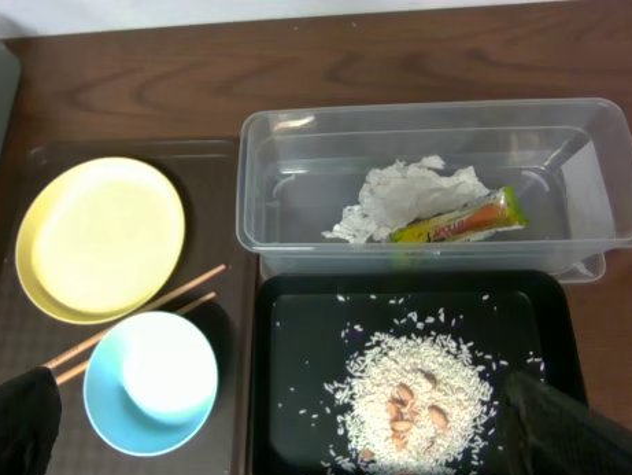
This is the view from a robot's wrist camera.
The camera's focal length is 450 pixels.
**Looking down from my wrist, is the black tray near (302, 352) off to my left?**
No.

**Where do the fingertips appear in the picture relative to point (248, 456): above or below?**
Above.

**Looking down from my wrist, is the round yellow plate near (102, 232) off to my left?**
Yes.

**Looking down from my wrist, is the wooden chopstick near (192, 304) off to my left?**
Yes.

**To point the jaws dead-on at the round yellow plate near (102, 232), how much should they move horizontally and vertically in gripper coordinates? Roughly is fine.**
0.19 m left; 0.12 m down.

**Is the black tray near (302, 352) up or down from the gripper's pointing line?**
Down.

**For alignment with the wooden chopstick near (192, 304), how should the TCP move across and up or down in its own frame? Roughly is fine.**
0.08 m left; 0.17 m down.

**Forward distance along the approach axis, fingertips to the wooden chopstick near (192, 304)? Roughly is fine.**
0.31 m.

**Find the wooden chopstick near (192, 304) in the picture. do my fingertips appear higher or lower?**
Lower.

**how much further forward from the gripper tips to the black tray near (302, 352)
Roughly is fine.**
0.27 m.

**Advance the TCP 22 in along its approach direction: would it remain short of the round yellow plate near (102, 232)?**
No.

